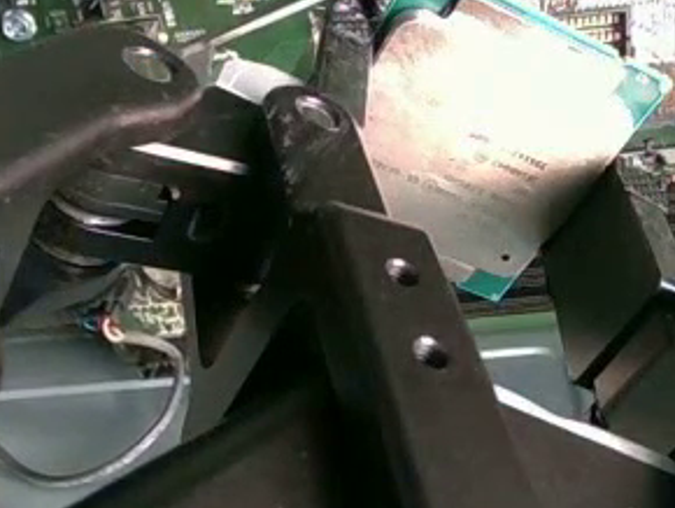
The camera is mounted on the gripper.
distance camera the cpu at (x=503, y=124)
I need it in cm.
The cpu at (x=503, y=124) sits about 13.8 centimetres away.

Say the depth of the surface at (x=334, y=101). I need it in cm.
Estimated at 12.6 centimetres.

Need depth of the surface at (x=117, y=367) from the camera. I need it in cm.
About 29.2 centimetres.

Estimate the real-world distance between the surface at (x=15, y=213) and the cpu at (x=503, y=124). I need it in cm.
7.6 centimetres

